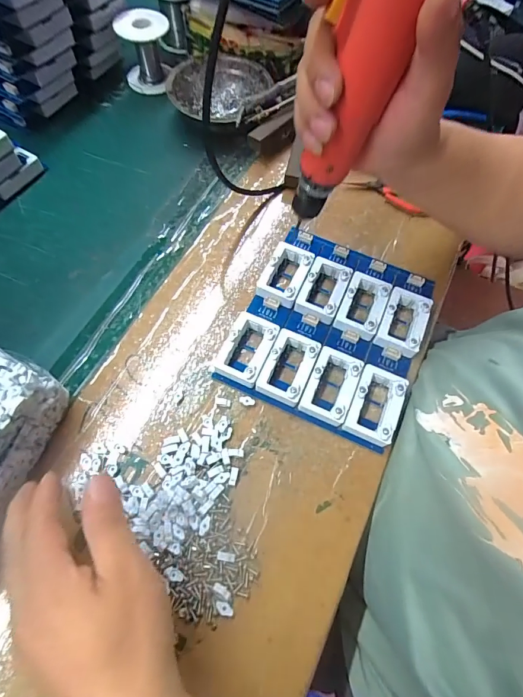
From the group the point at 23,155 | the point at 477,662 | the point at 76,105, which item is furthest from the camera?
the point at 76,105

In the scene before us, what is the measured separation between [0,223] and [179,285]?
8.28 inches

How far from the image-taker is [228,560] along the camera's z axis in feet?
0.908

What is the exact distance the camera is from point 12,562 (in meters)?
0.217

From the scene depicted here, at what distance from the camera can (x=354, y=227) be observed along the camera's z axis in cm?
41.2

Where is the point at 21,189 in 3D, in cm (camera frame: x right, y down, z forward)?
(-26.9, -17.8, 41.1)

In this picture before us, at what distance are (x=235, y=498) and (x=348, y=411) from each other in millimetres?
117

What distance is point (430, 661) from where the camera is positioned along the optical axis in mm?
272

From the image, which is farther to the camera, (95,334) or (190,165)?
(190,165)

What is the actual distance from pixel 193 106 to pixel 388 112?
13.58 inches

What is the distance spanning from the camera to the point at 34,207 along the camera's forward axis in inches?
16.05

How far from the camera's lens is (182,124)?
1.518 feet

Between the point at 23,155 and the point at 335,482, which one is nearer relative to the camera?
the point at 335,482

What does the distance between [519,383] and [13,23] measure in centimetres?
58.1

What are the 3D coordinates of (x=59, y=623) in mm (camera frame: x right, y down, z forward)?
(-101, 137, 186)

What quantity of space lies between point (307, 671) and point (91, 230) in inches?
17.48

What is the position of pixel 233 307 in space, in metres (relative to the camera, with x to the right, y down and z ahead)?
(-0.028, -0.041, 0.366)

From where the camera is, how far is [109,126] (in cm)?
46.5

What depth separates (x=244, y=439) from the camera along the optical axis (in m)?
0.316

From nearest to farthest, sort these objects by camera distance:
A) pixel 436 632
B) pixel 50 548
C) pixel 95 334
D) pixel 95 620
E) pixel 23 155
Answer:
1. pixel 95 620
2. pixel 50 548
3. pixel 436 632
4. pixel 95 334
5. pixel 23 155

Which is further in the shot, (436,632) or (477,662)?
(436,632)

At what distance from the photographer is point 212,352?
346 mm

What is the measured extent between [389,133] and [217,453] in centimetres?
26.5
